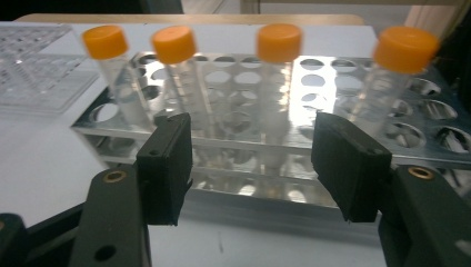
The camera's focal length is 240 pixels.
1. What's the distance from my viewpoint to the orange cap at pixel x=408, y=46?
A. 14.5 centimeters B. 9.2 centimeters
B. 9.2 centimeters
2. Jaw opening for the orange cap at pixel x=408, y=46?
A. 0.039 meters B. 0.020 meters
B. 0.020 meters
